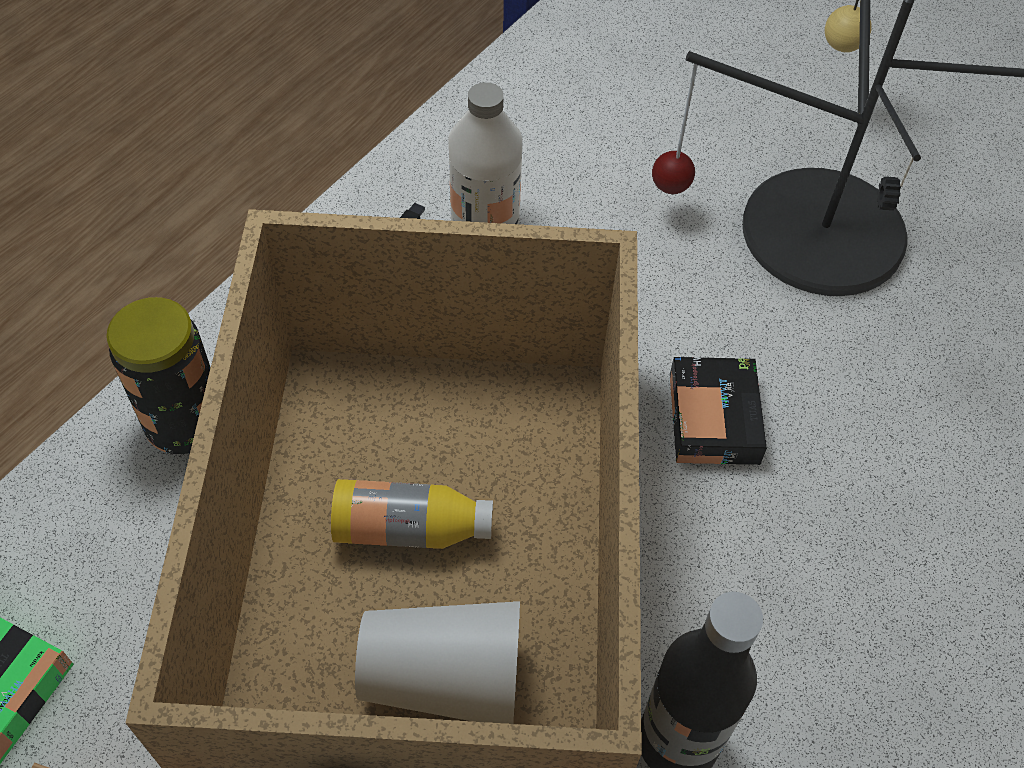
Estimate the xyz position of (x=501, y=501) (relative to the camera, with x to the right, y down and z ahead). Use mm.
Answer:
(-9, 96, 951)

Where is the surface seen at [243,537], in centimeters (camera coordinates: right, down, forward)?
(-20.5, 11.7, 88.8)

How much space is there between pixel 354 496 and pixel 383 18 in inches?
60.36

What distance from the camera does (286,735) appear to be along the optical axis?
680 millimetres

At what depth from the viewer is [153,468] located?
96.4 cm

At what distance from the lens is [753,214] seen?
1117 millimetres

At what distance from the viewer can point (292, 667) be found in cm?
86.9

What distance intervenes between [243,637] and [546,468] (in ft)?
0.91

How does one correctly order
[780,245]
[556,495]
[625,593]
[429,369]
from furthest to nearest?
[780,245] → [429,369] → [556,495] → [625,593]

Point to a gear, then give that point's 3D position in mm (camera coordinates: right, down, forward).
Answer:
[888,193], at (280, -142, 866)

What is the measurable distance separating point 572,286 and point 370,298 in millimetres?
168

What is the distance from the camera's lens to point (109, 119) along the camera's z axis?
204.3 centimetres

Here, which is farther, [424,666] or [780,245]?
[780,245]

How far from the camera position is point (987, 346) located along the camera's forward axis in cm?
105.4

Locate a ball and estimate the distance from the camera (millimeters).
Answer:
(673,172), 1057 millimeters

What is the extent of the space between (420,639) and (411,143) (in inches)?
22.30

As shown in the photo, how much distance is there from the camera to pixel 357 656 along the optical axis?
80.0cm

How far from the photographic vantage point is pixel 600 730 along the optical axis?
0.68 meters

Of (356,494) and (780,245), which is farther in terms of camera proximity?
(780,245)
